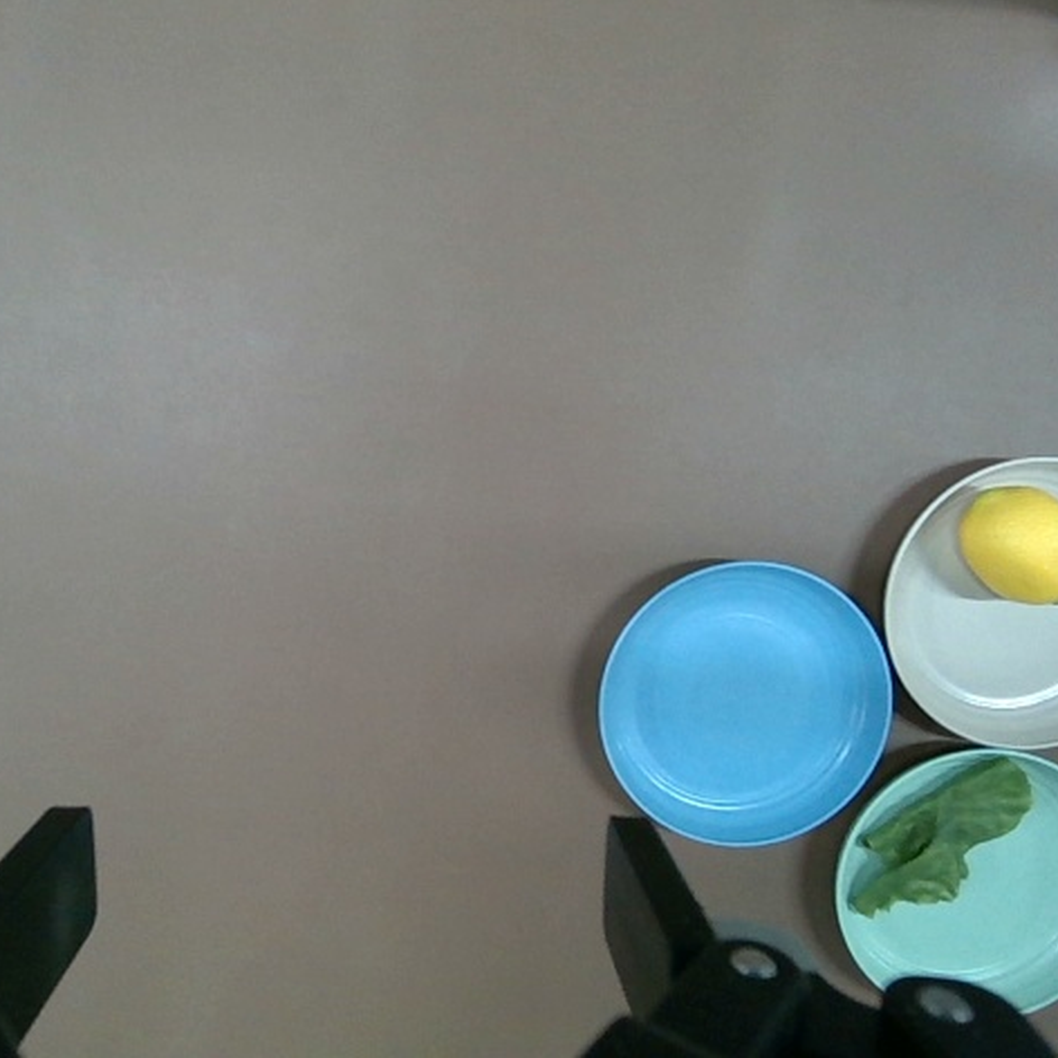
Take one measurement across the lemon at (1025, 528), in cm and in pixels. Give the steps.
Real size ≈ 7.4 cm
Opposite edges: (1025, 487), (1025, 604)
Size in pixels = 604 − 487 = 117 px
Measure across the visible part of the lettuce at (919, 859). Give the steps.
Real size ≈ 14.9 cm
Opposite edges: (850, 906), (1031, 786)
Size in pixels = √((1031 − 850)² + (906 − 786)²) = 217 px
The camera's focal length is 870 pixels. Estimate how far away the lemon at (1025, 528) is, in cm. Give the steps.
Depth = focal length × real size ÷ size in pixels = 870 × 7.4 ÷ 117 = 55.0 cm
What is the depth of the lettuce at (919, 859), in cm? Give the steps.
Depth = focal length × real size ÷ size in pixels = 870 × 14.9 ÷ 217 = 59.7 cm
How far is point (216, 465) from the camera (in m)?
0.599
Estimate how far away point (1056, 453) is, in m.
0.593
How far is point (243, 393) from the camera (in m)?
0.594
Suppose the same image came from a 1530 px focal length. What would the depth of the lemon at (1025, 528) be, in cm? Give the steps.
Depth = focal length × real size ÷ size in pixels = 1530 × 7.4 ÷ 117 = 96.8 cm
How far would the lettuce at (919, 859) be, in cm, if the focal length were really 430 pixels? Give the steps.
Depth = focal length × real size ÷ size in pixels = 430 × 14.9 ÷ 217 = 29.5 cm
